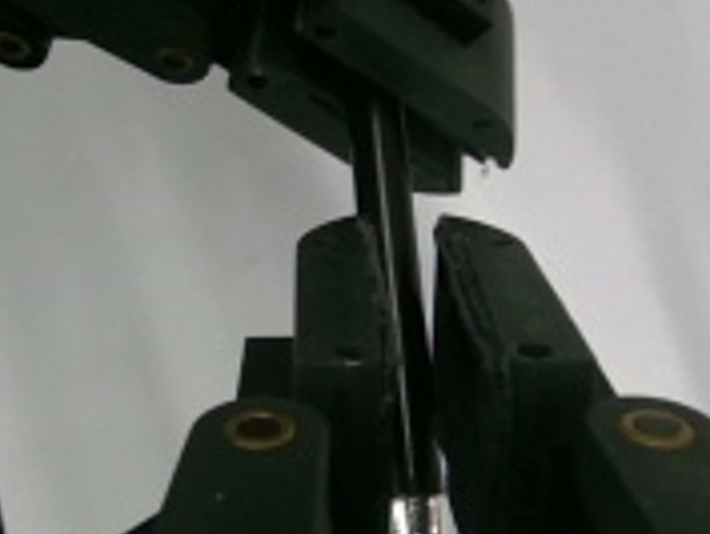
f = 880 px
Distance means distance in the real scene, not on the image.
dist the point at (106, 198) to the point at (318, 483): 15.4 centimeters
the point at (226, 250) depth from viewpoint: 19.6 centimeters
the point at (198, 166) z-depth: 20.0 centimeters
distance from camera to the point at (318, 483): 6.3 centimeters
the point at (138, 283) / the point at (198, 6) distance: 9.8 centimeters
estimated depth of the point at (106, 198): 20.3 centimeters
